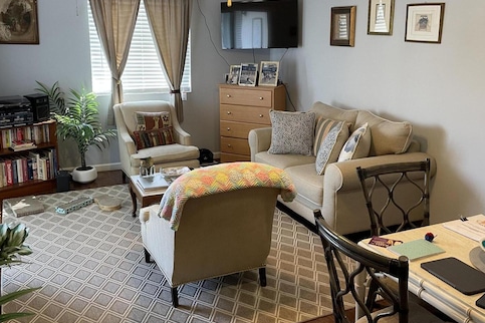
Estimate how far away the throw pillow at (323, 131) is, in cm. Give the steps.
Opposite edges: (340, 121), (314, 155)
Actual span ~ 41.7 cm
Span in the image = sqrt((340 - 314)**2 + (155 - 121)**2) = 43 px
Focal length ~ 470 px
Depth = focal length * actual span / span in the image = 470 * 41.7 / 43 = 455.8 cm
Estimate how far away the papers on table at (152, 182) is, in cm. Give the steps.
Opposite edges: (135, 183), (166, 180)
Actual span ~ 25.7 cm
Span in the image = sqrt((166 - 135)**2 + (183 - 180)**2) = 31 px
Depth = focal length * actual span / span in the image = 470 * 25.7 / 31 = 389.6 cm
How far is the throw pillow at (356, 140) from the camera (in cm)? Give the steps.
Opposite edges: (364, 123), (364, 157)
Actual span ~ 28.5 cm
Span in the image = 157 - 123 = 34 px
Depth = focal length * actual span / span in the image = 470 * 28.5 / 34 = 394.0 cm
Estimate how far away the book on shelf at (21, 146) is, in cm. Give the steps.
Opposite edges: (9, 148), (36, 144)
Actual span ~ 29.0 cm
Span in the image = sqrt((36 - 9)**2 + (148 - 144)**2) = 27 px
Depth = focal length * actual span / span in the image = 470 * 29.0 / 27 = 504.8 cm
